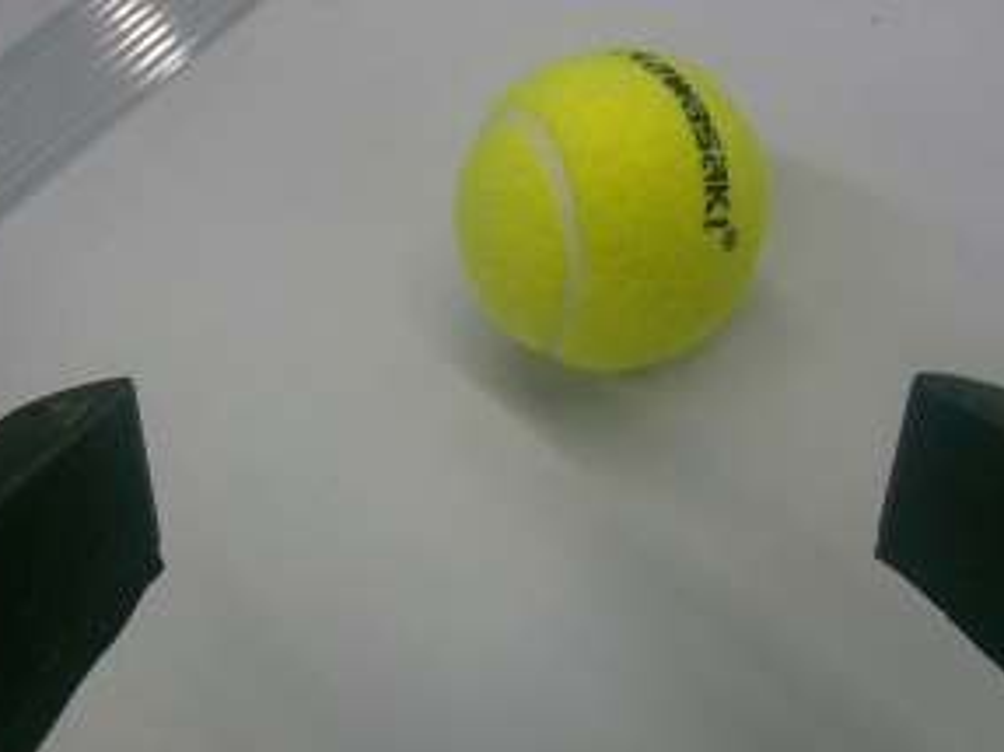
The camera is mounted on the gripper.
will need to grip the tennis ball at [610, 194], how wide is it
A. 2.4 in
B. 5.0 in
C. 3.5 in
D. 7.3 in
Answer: A
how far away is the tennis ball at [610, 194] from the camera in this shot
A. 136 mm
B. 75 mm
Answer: A
